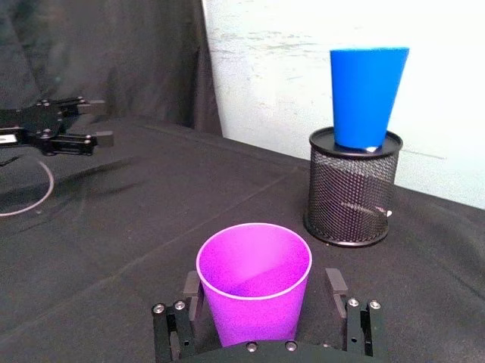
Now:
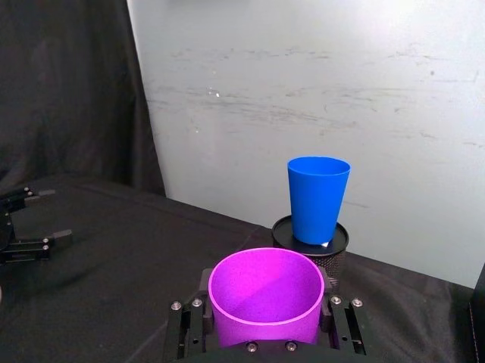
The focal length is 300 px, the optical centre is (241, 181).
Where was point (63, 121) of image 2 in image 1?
[130, 66]
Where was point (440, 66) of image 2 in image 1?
out of view
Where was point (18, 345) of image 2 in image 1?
[64, 229]
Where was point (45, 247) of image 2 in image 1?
[87, 141]
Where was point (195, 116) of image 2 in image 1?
[256, 64]
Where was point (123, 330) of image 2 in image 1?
[152, 230]
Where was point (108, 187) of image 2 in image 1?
[166, 126]
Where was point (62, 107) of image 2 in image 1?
[130, 52]
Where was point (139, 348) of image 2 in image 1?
[162, 244]
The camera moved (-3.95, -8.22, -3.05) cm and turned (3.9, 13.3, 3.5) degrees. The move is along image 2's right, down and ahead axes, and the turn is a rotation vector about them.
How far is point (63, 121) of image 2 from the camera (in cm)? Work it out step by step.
Match in image 1: (130, 66)
Lens distortion: small
With the camera's turn undone = (130, 66) rotated by (-3.9, -13.3, -3.5) degrees = (38, 86)
Parallax in y = 86 - 121 = -35 px
Pixels from centre = 86 - 181 = -95 px
Depth = (focal length * move down - pixels from centre * move ahead) / parallax = (300 * (-8.22) - (-95) * (-3.05)) / (-35) = (-2466 - 289.75) / (-35) = -2755.75 / (-35) = 78.7 cm
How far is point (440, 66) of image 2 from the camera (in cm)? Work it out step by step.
Match in image 1: out of view, so can't triangulate
Depth by eye: about 53.1 cm
